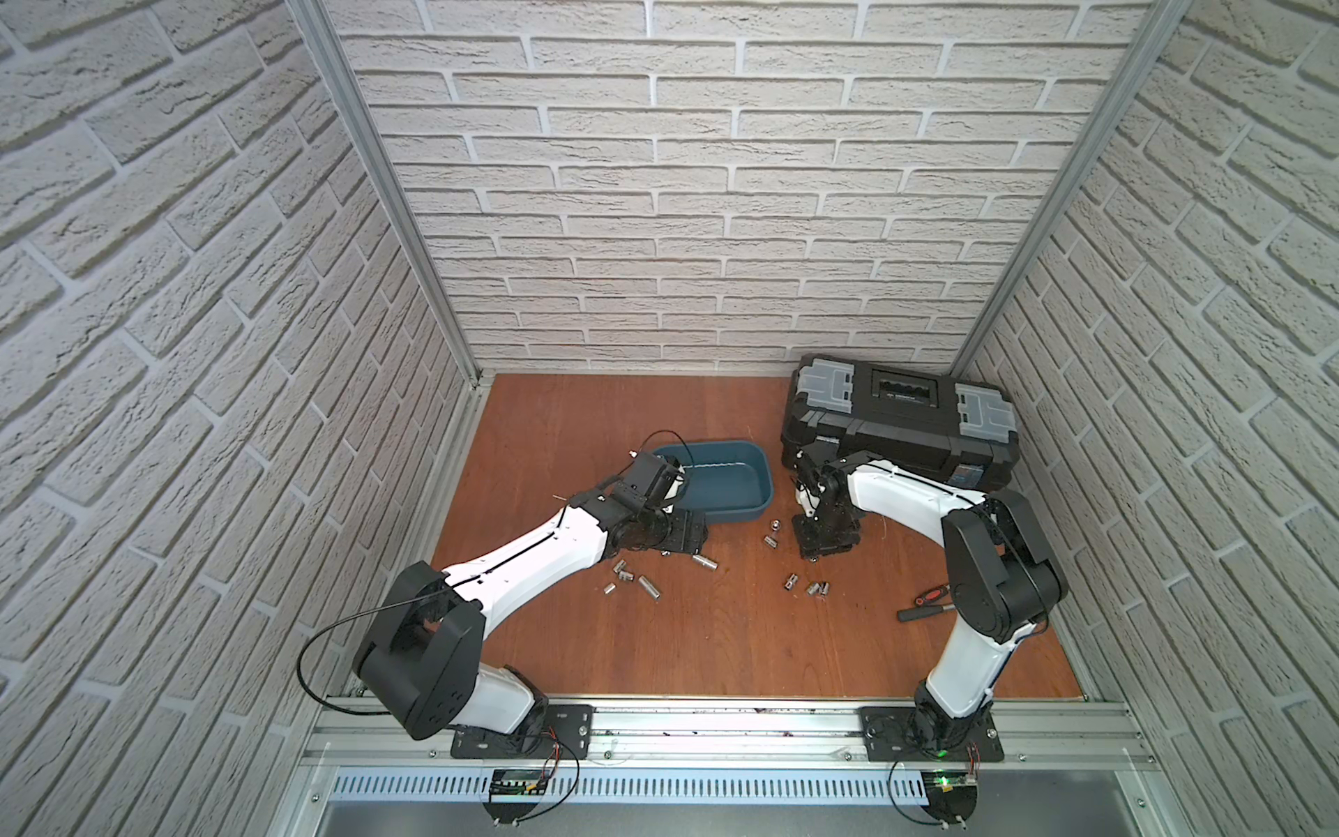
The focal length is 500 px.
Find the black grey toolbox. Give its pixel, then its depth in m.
(946, 423), 0.912 m
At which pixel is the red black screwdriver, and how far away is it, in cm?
(929, 603), 87.6 cm
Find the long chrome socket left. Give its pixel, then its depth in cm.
(646, 584), 89.5 cm
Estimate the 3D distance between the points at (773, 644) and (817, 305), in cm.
70.3
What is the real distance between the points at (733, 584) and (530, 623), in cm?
35.7
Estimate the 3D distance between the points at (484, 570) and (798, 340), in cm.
91.3
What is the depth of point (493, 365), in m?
1.255
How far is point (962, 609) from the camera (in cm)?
53.1
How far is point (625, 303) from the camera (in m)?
1.117
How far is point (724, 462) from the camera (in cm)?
106.6
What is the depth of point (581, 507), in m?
0.606
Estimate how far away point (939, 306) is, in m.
1.121
